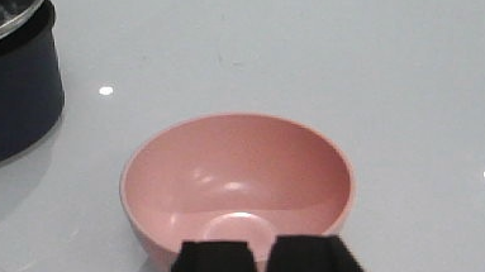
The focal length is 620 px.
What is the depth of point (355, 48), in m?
0.628
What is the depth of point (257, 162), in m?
0.421
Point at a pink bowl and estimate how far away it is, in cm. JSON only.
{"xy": [252, 177], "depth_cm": 42.2}
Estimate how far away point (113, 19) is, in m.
0.682
